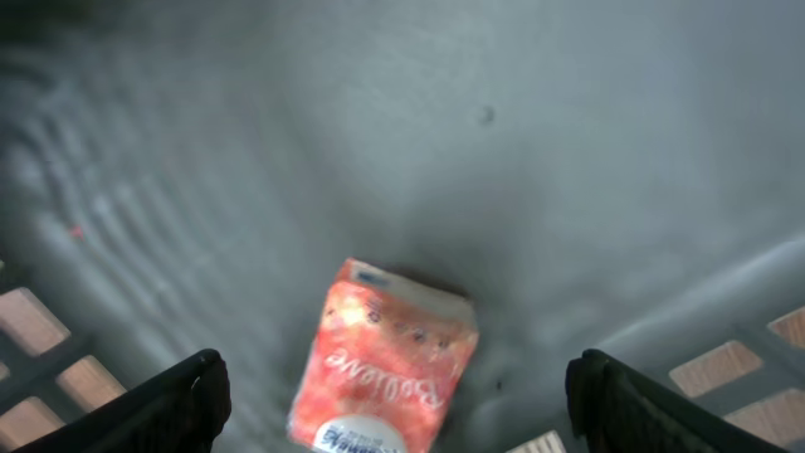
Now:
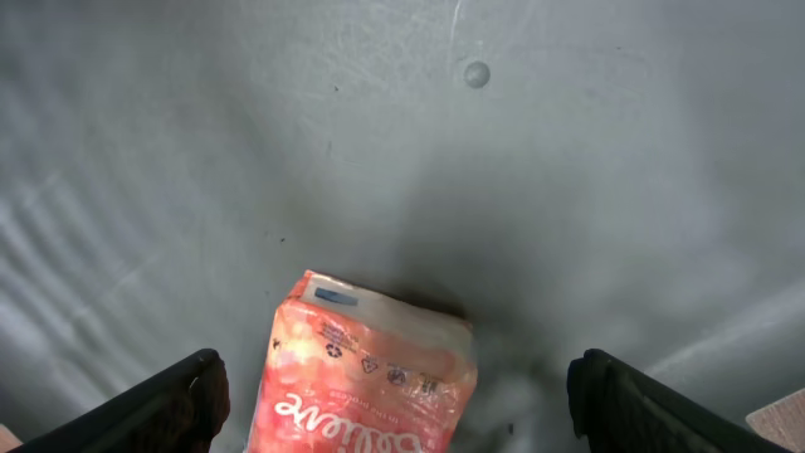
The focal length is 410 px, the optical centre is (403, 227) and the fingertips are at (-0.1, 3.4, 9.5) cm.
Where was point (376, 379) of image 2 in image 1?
[404, 339]
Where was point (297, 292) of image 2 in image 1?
[344, 274]
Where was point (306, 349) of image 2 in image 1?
[353, 316]
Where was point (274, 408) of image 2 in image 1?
[326, 360]
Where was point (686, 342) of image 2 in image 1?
[632, 319]
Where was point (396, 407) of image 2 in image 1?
[418, 359]
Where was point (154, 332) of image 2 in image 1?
[221, 304]
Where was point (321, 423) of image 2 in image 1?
[361, 371]
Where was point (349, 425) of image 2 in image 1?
[382, 373]
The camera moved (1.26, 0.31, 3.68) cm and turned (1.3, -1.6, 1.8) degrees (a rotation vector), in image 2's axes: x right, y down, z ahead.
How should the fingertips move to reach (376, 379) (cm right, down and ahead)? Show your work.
In image 1: (404, 339)
Lens distortion: small
With the camera's turn undone = (404, 339) rotated by (-1.3, 1.6, -1.8) degrees = (419, 349)
Parallax in x = 419 - 376 = 43 px
Pixels from centre = 419 - 403 = 16 px
Depth = (focal length * move right - pixels from centre * move ahead) / parallax = (410 * 1.26 - 16 * 3.68) / 43 = (516.6 - 58.88) / 43 = 457.72 / 43 = 10.6 cm
Right of the camera = (x - centre x) * depth / focal length = (376 - 403) * 10.6 / 410 = -0.7 cm
Down from the camera = (y - centre y) * depth / focal length = (379 - 227) * 10.6 / 410 = 3.9 cm
Offset = (right, down, depth) - fingertips = (-0.7, 3.9, 10.6) - (-0.1, 3.4, 9.5) = (-0.6, 0.5, 1.1) cm
Between the fingers? maybe
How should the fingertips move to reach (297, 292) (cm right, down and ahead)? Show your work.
In image 1: (344, 274)
Lens distortion: small
With the camera's turn undone = (344, 274) rotated by (-1.3, 1.6, -1.8) degrees = (357, 285)
Parallax in x = 357 - 297 = 60 px
Pixels from centre = 357 - 403 = -46 px
Depth = (focal length * move right - pixels from centre * move ahead) / parallax = (410 * 1.26 - (-46) * 3.68) / 60 = (516.6 - (-169.28)) / 60 = 685.88 / 60 = 11.4 cm
Right of the camera = (x - centre x) * depth / focal length = (297 - 403) * 11.4 / 410 = -2.9 cm
Down from the camera = (y - centre y) * depth / focal length = (292 - 227) * 11.4 / 410 = 1.8 cm
Offset = (right, down, depth) - fingertips = (-2.9, 1.8, 11.4) - (-0.1, 3.4, 9.5) = (-2.8, -1.6, 1.9) cm
Between the fingers? no
